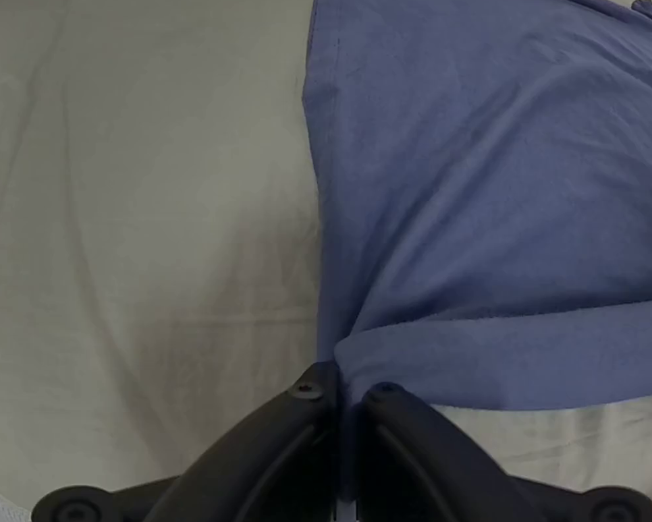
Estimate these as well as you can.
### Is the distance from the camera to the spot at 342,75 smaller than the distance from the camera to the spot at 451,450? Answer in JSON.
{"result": false}

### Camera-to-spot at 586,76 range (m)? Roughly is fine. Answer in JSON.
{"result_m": 0.23}

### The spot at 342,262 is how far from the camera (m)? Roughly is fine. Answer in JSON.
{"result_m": 0.16}

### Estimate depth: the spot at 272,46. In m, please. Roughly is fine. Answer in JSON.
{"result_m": 0.23}

